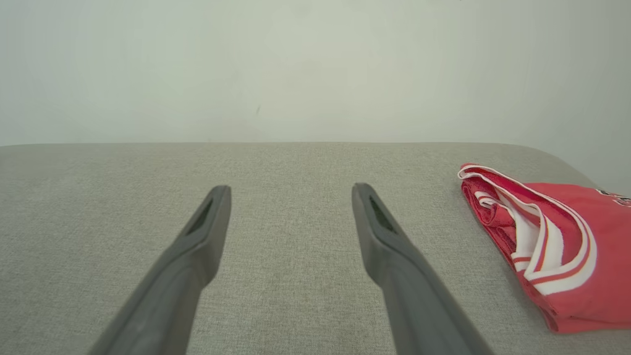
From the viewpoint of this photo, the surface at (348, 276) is 0.246 metres away.
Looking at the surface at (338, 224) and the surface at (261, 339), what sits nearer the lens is the surface at (261, 339).
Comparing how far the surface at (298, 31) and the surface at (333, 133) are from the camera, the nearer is the surface at (298, 31).
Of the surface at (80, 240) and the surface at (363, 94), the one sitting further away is the surface at (363, 94).
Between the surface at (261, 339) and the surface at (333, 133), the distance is 0.508 metres.
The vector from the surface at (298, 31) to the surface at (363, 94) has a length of 0.174 metres.
